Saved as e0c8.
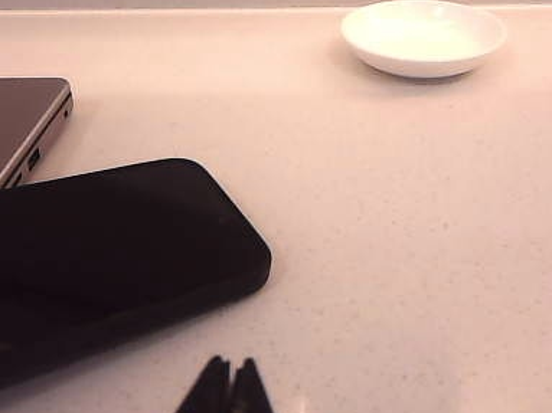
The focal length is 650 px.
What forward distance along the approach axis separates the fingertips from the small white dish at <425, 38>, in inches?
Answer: 13.5
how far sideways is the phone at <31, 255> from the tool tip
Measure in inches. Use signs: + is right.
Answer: -3.4
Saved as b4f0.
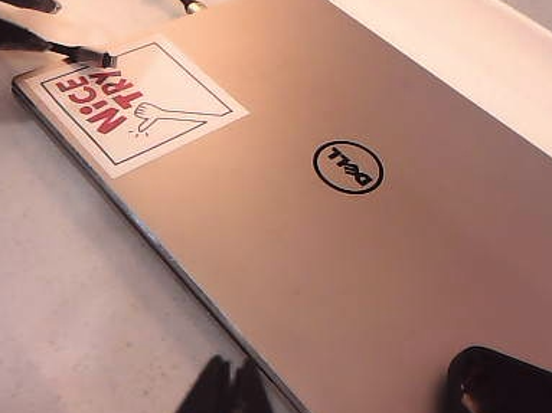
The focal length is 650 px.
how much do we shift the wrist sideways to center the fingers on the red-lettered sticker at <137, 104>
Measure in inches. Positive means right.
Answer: -3.4
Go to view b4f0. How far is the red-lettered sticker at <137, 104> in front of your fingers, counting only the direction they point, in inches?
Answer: 10.3
